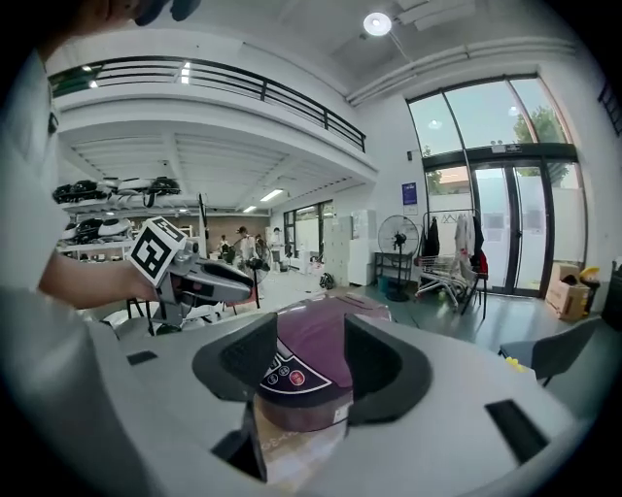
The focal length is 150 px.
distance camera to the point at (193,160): 208 cm
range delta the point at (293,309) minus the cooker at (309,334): 9 cm
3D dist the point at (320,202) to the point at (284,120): 327 cm
